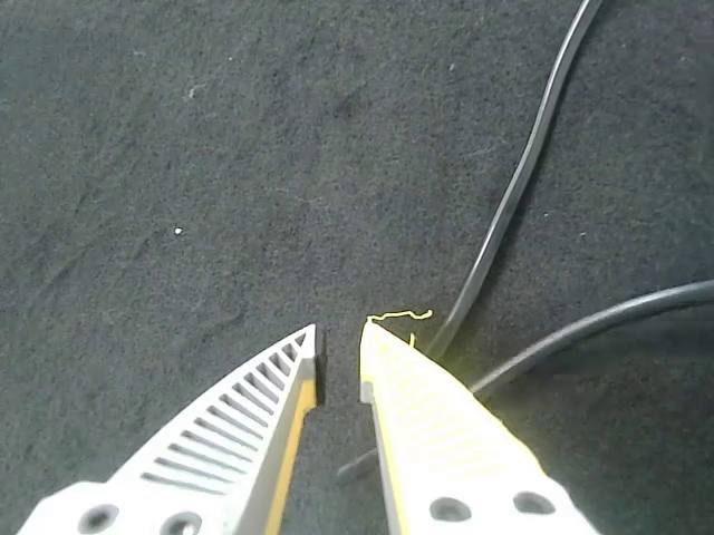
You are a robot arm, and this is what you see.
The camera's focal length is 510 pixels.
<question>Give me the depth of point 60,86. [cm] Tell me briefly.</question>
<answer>From the lens, point 60,86 is about 19.7 centimeters away.</answer>
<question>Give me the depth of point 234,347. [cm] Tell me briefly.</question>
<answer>From the lens, point 234,347 is about 15.8 centimeters away.</answer>
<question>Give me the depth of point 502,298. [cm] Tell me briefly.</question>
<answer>From the lens, point 502,298 is about 14.1 centimeters away.</answer>
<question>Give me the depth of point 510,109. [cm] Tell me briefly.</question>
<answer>From the lens, point 510,109 is about 15.1 centimeters away.</answer>
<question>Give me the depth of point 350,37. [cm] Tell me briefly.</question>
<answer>From the lens, point 350,37 is about 16.9 centimeters away.</answer>
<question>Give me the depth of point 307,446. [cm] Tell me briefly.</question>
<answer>From the lens, point 307,446 is about 14.6 centimeters away.</answer>
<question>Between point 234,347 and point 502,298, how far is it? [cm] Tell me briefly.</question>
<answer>The actual distance between point 502,298 and point 234,347 is close to 8.1 centimeters.</answer>
